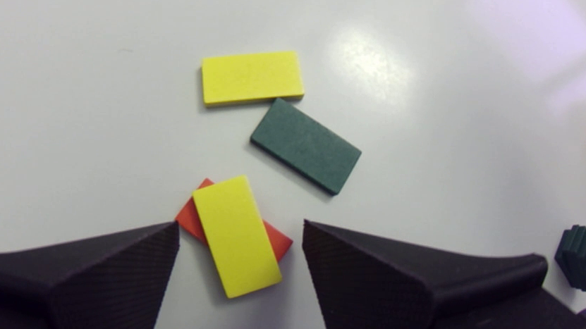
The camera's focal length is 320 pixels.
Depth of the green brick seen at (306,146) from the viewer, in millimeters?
Estimated at 128 mm.
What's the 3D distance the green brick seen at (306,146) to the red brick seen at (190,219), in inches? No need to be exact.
Approximately 2 in.
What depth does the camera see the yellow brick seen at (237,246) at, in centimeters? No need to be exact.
11 cm from the camera.
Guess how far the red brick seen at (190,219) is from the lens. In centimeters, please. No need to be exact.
Somewhere near 12 cm.
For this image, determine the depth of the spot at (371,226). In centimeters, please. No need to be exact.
13 cm or so.
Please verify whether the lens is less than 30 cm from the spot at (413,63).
Yes
